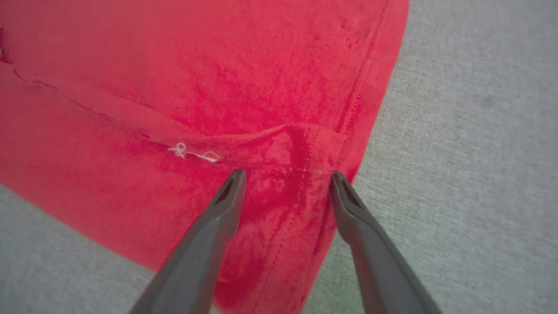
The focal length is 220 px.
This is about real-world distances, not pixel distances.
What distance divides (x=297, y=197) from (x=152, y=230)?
0.08 metres

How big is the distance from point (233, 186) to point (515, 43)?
209 millimetres

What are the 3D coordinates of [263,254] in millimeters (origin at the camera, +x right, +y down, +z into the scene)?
(-7, 46, 101)

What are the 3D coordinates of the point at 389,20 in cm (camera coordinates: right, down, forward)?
(7.5, -9.3, 14.4)

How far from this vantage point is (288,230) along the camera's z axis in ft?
0.34

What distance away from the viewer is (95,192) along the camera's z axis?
12.1 centimetres

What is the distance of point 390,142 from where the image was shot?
4.59 inches

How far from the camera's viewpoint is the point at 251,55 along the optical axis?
14.2cm

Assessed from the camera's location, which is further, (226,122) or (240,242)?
(226,122)

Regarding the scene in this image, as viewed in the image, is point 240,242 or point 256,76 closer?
point 240,242

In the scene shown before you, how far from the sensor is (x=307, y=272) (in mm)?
98

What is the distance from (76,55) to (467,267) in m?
0.28

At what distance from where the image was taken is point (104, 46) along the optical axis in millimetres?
155

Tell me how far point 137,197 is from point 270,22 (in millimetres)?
142

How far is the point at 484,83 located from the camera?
0.417ft

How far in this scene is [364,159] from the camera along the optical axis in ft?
0.38
